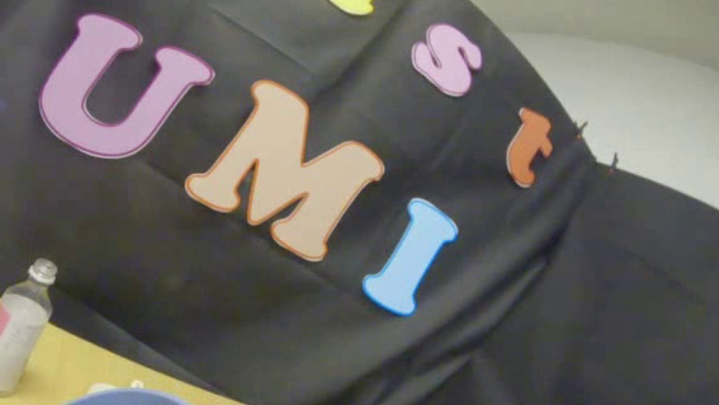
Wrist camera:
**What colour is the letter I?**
The letter I is light blue with a brighter blue outline.

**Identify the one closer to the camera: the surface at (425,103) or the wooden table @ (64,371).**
wooden table @ (64,371)

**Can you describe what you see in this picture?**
I see a black cloth backdrop decorated with colourful cut-out letters, with a bottle and part of a rounded blue object at the lower left on a yellowish surface.

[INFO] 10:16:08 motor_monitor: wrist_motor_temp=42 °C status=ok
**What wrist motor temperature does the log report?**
The log reports a wrist motor temperature of 42 °C.

